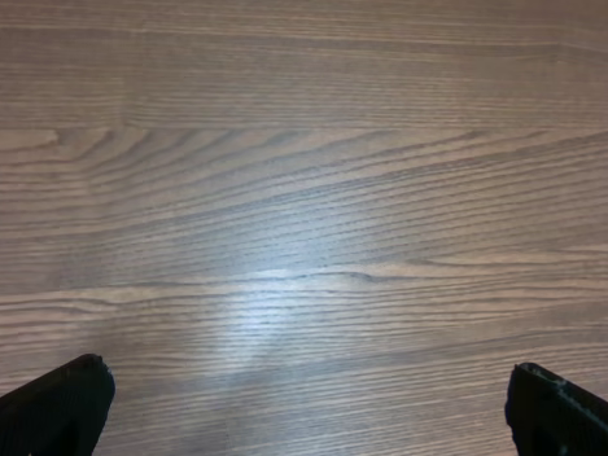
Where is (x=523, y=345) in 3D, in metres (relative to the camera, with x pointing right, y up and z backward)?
(0.191, -0.102, -0.361)

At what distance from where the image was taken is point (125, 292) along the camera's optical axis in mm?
305

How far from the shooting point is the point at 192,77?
0.354 metres

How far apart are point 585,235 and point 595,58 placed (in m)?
0.210

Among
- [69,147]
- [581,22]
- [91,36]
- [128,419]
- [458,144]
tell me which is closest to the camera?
[128,419]

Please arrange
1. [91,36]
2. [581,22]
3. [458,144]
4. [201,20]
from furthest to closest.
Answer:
[581,22], [458,144], [201,20], [91,36]

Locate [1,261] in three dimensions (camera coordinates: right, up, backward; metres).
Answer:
(-0.210, -0.023, -0.293)

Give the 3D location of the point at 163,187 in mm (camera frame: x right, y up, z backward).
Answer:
(-108, 32, -328)

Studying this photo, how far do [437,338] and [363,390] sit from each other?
0.076 meters

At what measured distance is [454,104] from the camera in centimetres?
40.5

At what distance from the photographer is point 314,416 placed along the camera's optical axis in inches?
12.29

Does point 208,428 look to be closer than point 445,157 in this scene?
Yes

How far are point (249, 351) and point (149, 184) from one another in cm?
14.9

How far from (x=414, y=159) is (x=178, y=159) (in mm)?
205

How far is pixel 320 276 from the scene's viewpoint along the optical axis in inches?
13.30

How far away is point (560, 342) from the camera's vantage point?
0.370 metres

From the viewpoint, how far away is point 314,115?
14.56 inches

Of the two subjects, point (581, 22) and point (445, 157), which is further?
point (581, 22)

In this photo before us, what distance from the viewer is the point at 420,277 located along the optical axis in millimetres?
356

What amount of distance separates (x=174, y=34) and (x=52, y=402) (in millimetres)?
353

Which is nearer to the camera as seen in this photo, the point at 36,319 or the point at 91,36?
the point at 36,319

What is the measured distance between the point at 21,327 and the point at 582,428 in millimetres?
324

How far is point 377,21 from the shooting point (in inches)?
16.08
